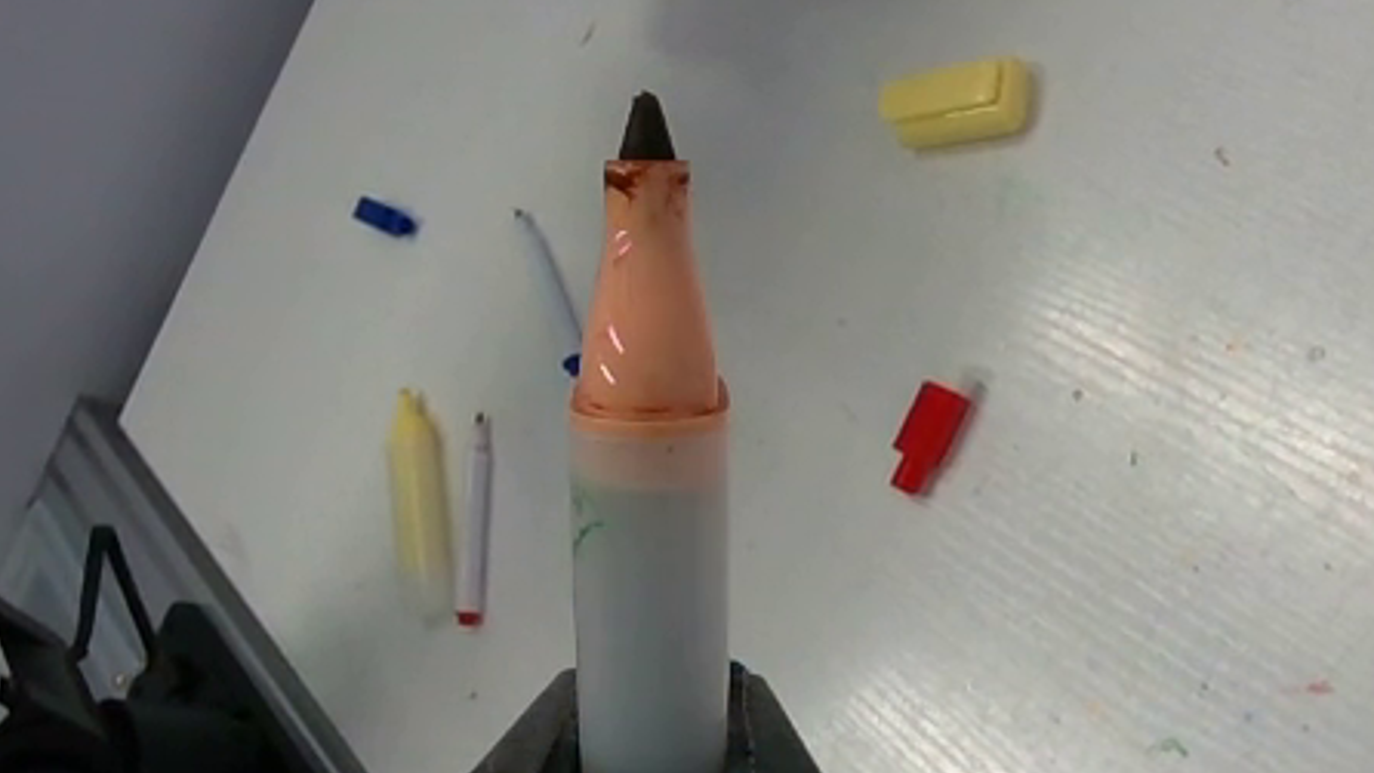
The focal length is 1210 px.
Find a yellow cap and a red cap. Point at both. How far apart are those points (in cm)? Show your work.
Yellow cap: at (962, 103), depth ≈ 37.2 cm
Red cap: at (934, 429), depth ≈ 36.6 cm
Offset in the image plane ≈ 10.2 cm
Depth offset = 37.2 - 36.6 = 0.6 cm
Total distance = √(offset in the image plane² + depth offset²) = √(10.2² + 0.6²) = 10.2 cm
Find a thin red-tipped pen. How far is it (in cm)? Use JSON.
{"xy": [475, 518], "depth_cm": 49.6}
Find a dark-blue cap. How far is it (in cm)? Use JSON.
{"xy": [386, 214], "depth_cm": 55.6}
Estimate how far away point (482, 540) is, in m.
0.495
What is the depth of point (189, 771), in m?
0.515
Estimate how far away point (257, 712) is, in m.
0.555
